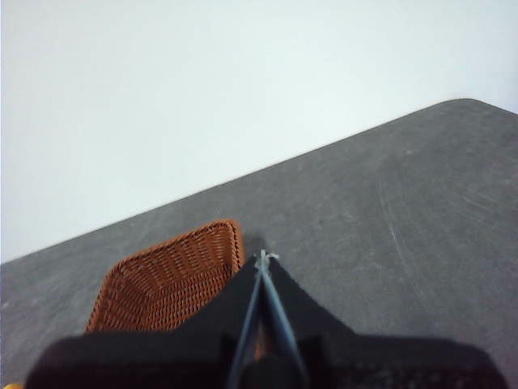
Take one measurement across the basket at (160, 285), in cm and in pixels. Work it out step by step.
True size ~ 18.9 cm
Edges: (90, 317), (244, 254)
Apparent size = sqrt((244 - 90)**2 + (317 - 254)**2) = 166 px
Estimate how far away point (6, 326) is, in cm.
61.2
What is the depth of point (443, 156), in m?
0.590
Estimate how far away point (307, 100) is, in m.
0.747
